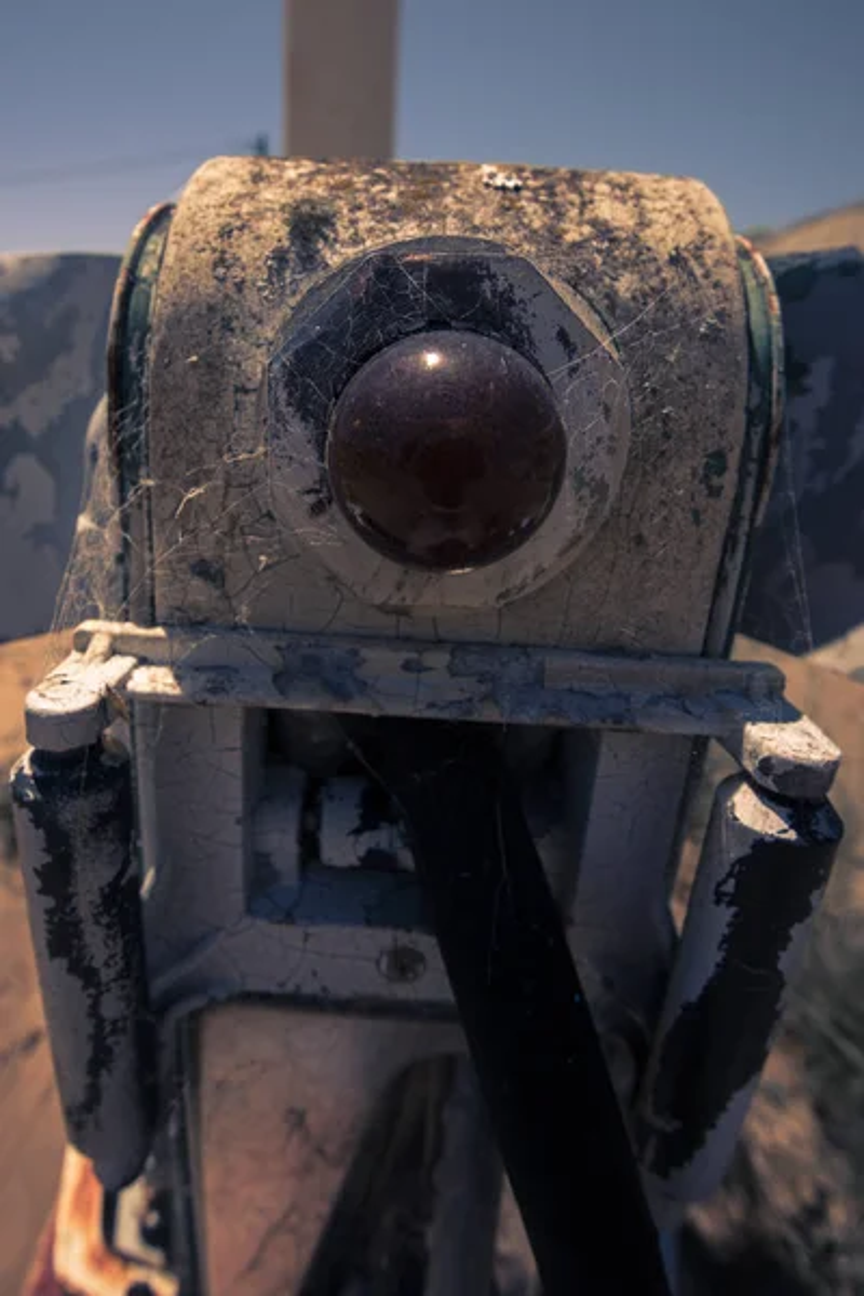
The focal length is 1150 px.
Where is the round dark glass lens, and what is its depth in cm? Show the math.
Location: (446, 450)
Edge pixels: (392, 558), (500, 342)
Size in pixels = sqrt((500 - 392)^2 + (558 - 342)^2) = 241 px
Physical size ≈ 5.7 cm
Distance = focal length * physical size / size in pixels = 1150 * 5.7 / 241 = 27.2 cm
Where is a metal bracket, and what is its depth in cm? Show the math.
Location: (435, 687)
Edge pixels: (59, 668), (837, 752)
Size in pixels = sqrt((837 - 59)^2 + (752 - 668)^2) = 783 px
Physical size ≈ 21.2 cm
Distance = focal length * physical size / size in pixels = 1150 * 21.2 / 783 = 31.1 cm
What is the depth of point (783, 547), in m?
0.382
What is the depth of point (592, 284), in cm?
30.6
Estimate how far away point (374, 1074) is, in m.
0.387
